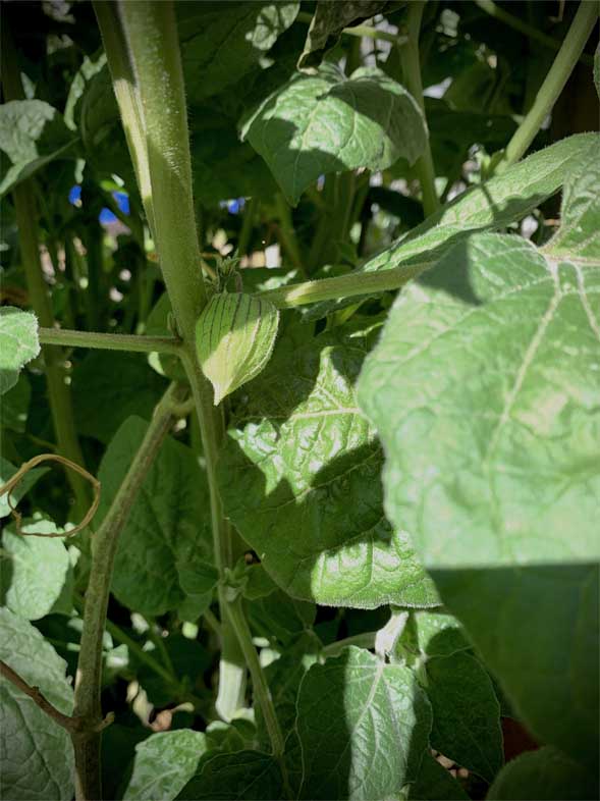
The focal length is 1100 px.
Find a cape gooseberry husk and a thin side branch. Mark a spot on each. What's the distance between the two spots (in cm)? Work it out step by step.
Cape gooseberry husk: at (234, 339), depth: about 31.5 cm
Thin side branch: at (110, 340), depth: about 32.8 cm
Offset across the image: about 3.8 cm
Depth offset = 32.8 - 31.5 = 1.3 cm
Distance = sqrt(offset across the image^2 + depth offset^2) = sqrt(3.8^2 + 1.3^2) = 4.0 cm
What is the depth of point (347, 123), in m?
0.396
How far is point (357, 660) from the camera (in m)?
0.368
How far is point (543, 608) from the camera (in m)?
0.233
